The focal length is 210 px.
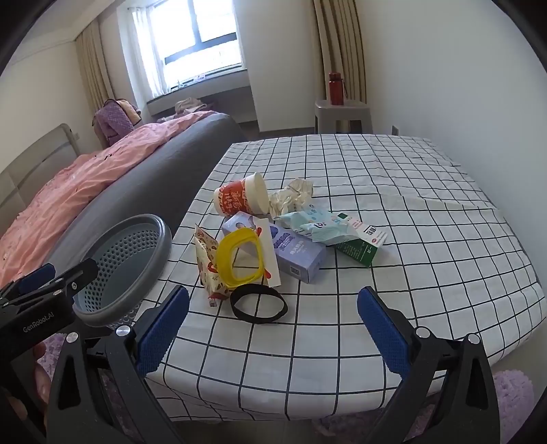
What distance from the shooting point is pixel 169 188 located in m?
0.67

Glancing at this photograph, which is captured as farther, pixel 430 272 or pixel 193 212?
pixel 193 212

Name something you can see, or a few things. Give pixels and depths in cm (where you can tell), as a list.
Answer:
- snack wrapper (209, 270): 22.4 cm
- wipes pack (318, 227): 22.0 cm
- tabletop (410, 191): 34.7 cm
- yellow ring (239, 261)
- purple carton (294, 253): 24.9 cm
- tipped red cup (239, 198): 32.7 cm

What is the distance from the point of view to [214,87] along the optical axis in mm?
1878

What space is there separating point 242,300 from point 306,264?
8.9 centimetres

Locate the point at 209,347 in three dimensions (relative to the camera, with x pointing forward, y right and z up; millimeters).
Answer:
(200, -72, -133)

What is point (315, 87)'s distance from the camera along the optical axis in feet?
5.02

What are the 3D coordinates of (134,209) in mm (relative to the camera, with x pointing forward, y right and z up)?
(521, -412, 56)

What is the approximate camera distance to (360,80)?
1.36 meters

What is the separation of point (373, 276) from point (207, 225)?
28.2 centimetres

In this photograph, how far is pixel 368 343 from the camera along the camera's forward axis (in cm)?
17.7

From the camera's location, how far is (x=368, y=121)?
0.90 meters

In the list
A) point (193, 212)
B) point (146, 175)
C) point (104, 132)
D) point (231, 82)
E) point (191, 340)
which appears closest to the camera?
point (191, 340)

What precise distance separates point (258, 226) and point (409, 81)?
44.12 inches

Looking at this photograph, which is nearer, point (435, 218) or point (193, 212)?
point (435, 218)

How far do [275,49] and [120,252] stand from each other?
196.7 cm

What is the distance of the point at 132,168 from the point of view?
625 mm

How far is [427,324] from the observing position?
0.565 ft
